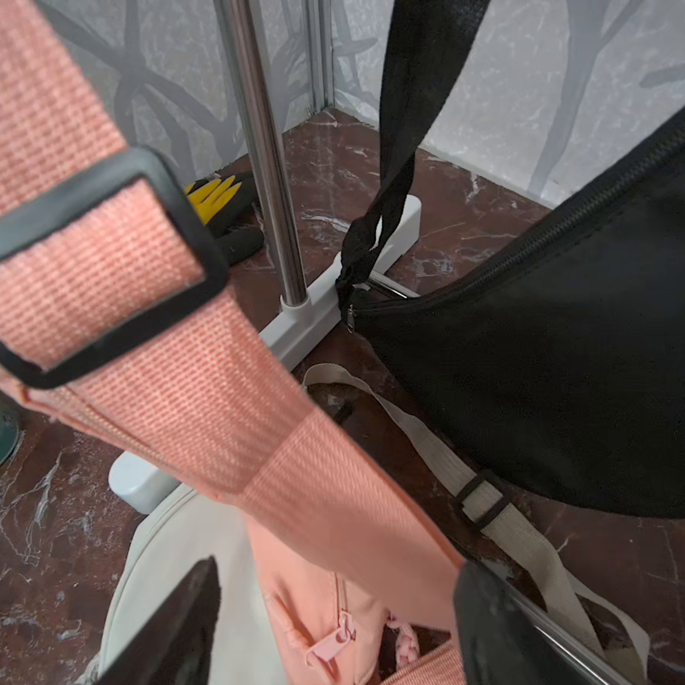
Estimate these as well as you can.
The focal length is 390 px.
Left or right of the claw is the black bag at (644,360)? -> Right, I think.
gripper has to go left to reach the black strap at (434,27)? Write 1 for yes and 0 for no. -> 0
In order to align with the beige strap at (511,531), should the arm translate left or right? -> Right, no doubt.
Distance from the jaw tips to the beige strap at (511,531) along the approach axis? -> 14.3 centimeters or so.
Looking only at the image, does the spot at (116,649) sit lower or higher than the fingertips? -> The spot at (116,649) is lower in the image.
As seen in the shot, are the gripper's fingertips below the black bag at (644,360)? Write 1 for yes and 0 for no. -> 1.
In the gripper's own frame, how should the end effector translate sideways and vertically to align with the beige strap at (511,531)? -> You'd move 13.0 centimeters right and 15.2 centimeters down.
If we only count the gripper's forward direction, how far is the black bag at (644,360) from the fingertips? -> 8.2 centimeters ahead.
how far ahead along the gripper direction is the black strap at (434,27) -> Looks like 13.3 centimeters.
